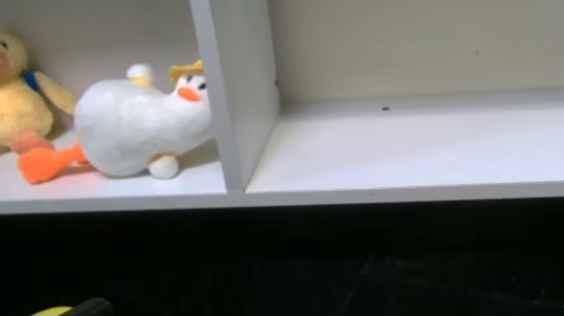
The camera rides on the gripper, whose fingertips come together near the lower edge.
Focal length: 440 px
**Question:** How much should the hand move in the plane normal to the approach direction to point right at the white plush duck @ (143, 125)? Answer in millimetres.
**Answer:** 143mm left; 49mm down.

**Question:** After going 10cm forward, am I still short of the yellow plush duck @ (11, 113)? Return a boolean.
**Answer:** True

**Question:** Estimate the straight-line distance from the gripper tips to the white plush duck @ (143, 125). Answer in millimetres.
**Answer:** Approximately 277mm.

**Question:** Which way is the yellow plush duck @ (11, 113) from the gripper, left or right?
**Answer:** Left.

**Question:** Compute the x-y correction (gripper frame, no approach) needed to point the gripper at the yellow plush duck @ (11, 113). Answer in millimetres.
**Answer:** 302mm left; 68mm down.

